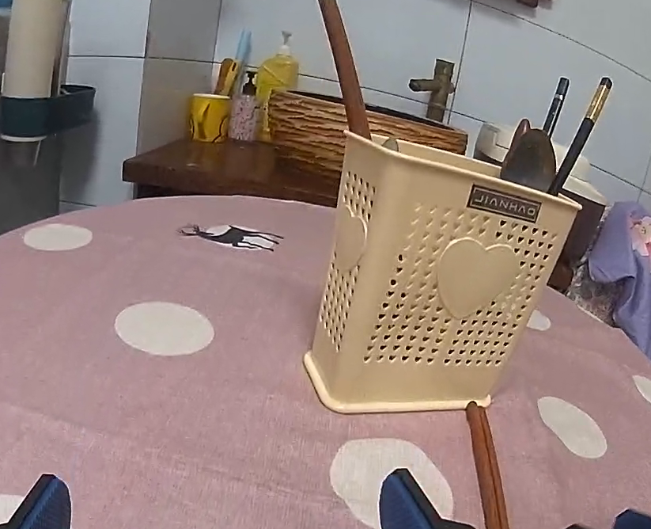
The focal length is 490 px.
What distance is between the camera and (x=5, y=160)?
64.3 centimetres

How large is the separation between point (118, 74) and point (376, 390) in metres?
0.751

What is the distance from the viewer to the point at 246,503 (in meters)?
0.202

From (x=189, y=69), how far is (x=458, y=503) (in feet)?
3.253

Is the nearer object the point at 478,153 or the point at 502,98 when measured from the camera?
the point at 478,153

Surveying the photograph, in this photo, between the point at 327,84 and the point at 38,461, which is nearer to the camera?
the point at 38,461

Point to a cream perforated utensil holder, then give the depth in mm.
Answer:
(442, 293), 265 mm

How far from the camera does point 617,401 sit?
384mm

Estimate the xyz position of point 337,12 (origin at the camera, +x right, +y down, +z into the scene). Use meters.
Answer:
(0.013, -0.142, 0.248)

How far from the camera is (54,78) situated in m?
0.602

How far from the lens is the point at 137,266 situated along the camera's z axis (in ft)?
1.308

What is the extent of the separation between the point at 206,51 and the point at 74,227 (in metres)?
0.763

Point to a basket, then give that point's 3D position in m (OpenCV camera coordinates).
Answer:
(319, 127), at (-0.003, -0.224, 0.775)

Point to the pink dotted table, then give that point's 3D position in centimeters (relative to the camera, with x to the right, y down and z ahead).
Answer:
[145, 435], at (-9.1, 8.7, 22.4)

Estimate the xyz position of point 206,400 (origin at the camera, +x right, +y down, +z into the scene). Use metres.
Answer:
(-0.067, 0.077, 0.263)

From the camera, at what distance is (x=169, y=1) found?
2.608ft

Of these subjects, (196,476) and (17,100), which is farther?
(17,100)

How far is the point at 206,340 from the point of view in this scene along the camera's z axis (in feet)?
1.041

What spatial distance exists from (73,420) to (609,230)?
0.876 meters

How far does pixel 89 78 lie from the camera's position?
0.773 metres
